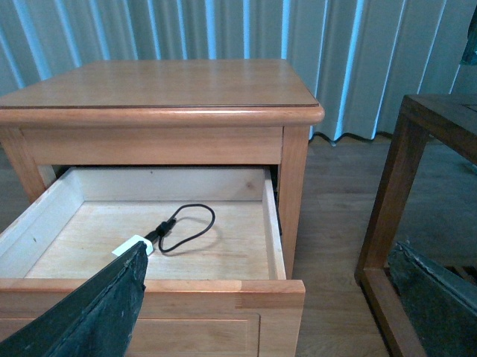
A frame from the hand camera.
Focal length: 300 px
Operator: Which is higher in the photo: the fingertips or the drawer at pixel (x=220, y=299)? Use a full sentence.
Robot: The fingertips are higher in the photo.
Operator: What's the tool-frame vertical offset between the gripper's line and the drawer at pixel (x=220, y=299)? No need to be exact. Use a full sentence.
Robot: According to the wrist camera, the drawer sits relative to the claw's center line at 15 centimetres down.
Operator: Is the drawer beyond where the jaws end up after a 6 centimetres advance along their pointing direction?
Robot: Yes.
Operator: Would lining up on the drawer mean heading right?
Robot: No.
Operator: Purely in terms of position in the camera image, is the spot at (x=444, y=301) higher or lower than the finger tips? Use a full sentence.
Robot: The spot at (x=444, y=301) is lower in the camera image.
